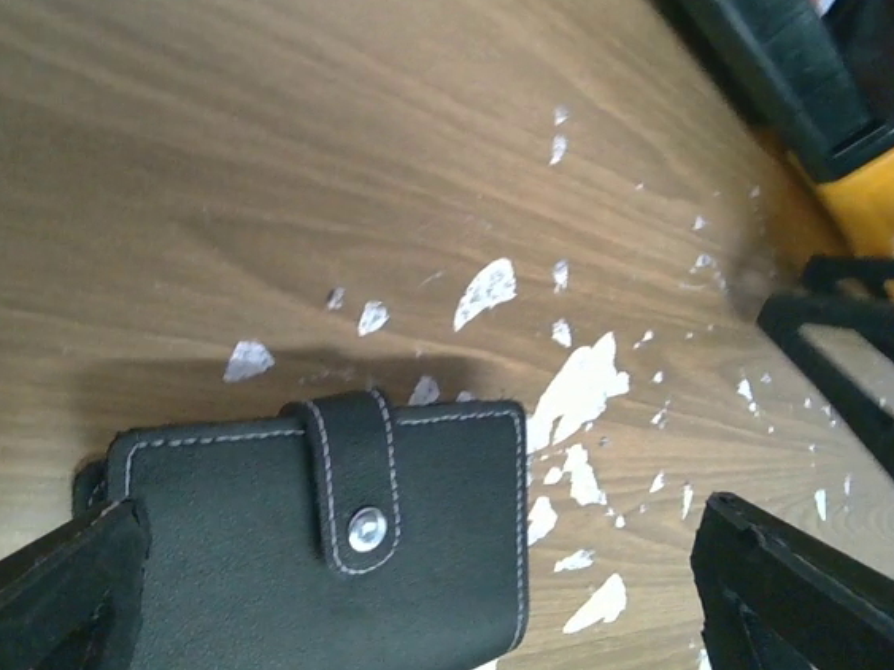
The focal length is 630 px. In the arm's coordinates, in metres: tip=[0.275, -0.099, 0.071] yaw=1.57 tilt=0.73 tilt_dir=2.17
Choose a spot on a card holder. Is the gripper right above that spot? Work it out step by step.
Card holder: pixel (227, 546)
Where the gripper would land: (294, 466)
Gap right in the image ≈ -0.015 m
Gap up in the image ≈ -0.014 m
Image right, in the arm's axes = (cos(yaw), sin(yaw)) = (cos(1.57), sin(1.57)) = (0.001, 1.000)
Image up, in the arm's axes = (-sin(yaw), cos(yaw)) = (-1.000, 0.001)
Move = gap right * image right + gap up * image up = -0.015 * (0.001, 1.000) + (-0.014) * (-1.000, 0.001) = (0.014, -0.015) m
Target = tip + move = (0.275, -0.099) + (0.014, -0.015) = (0.289, -0.114) m
Distance to move = sqrt(0.014^2 + (-0.015)^2) = 0.021 m
Lined up (within 0.02 m)? 0.021 >= 0.02, so no
